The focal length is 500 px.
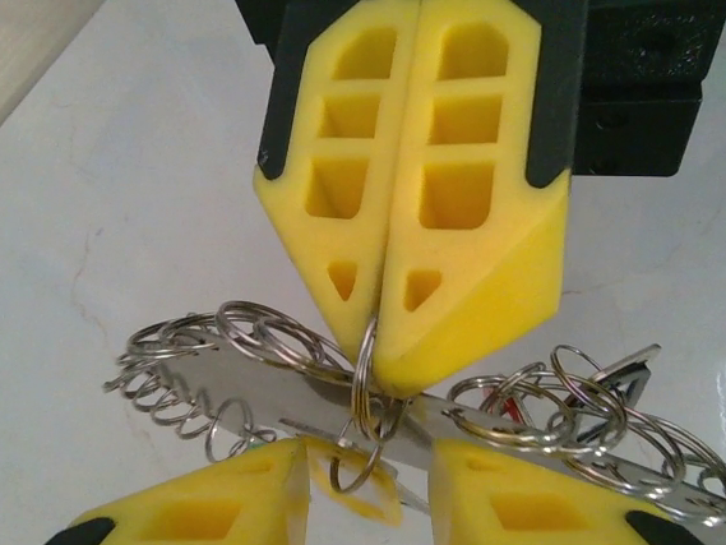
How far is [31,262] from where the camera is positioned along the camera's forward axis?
1.340 feet

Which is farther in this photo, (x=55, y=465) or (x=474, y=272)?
(x=55, y=465)

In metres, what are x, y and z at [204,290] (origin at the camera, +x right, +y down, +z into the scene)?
(-0.110, 0.012, 0.348)

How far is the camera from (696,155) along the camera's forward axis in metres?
0.315

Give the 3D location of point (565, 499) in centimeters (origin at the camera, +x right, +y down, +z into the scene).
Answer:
(2.8, 3.1, 6.8)

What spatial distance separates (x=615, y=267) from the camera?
28.6 cm

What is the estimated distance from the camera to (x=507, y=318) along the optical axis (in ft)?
0.250

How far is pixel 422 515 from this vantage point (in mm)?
239

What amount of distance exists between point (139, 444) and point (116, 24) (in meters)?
0.551

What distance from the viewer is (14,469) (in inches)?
12.01

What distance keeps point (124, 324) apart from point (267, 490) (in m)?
0.317

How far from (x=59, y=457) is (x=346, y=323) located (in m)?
0.312

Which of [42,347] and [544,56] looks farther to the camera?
[42,347]

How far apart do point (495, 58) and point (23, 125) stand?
609 millimetres

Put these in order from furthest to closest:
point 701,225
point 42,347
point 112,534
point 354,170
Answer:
point 42,347, point 701,225, point 354,170, point 112,534

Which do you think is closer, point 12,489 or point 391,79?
point 391,79

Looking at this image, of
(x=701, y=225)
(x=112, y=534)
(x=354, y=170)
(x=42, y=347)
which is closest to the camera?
(x=112, y=534)

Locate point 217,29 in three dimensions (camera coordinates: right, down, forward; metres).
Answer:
(-0.160, -0.267, 0.550)

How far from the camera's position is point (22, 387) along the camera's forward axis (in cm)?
33.9

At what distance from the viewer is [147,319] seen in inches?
13.62

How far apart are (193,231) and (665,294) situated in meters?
0.318

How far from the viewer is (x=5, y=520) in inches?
11.33

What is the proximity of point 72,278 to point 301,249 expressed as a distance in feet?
1.238
